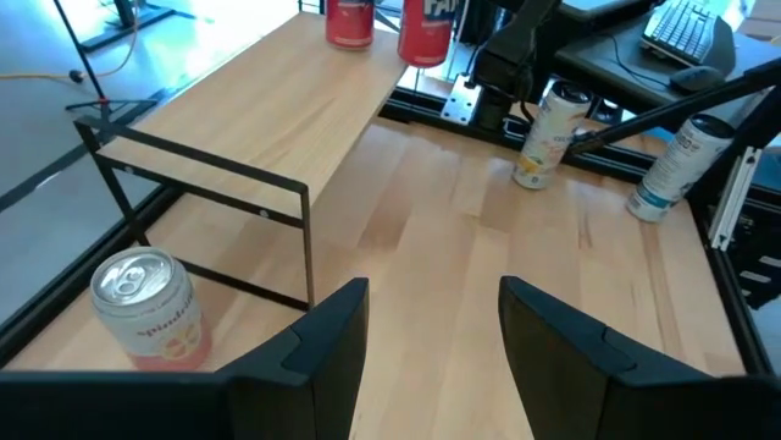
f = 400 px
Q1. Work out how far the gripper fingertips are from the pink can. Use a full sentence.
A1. Measured at the fingertips, my distance to the pink can is 26cm.

